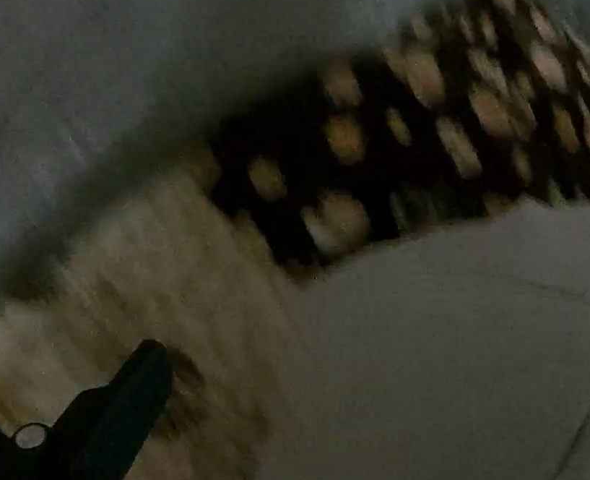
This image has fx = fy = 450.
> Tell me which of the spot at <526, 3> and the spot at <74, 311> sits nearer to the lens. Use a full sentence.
Between the spot at <74, 311> and the spot at <526, 3>, the nearer to the camera turns out to be the spot at <74, 311>.
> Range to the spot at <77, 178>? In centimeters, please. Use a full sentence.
The spot at <77, 178> lies at roughly 17.9 centimetres from the camera.
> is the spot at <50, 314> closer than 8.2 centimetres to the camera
no
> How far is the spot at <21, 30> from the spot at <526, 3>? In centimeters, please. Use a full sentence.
The straight-line distance between the spot at <21, 30> and the spot at <526, 3> is 48.4 centimetres.
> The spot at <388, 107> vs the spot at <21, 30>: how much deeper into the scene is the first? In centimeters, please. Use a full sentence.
The spot at <388, 107> is more remote from the camera than the spot at <21, 30> by 12.4 centimetres.
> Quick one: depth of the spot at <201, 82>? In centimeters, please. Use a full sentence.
The z-distance from the camera to the spot at <201, 82> is 20.6 centimetres.
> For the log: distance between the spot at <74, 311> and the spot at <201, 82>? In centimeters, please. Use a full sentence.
As the crow flies, the spot at <74, 311> to the spot at <201, 82> is 12.5 centimetres.
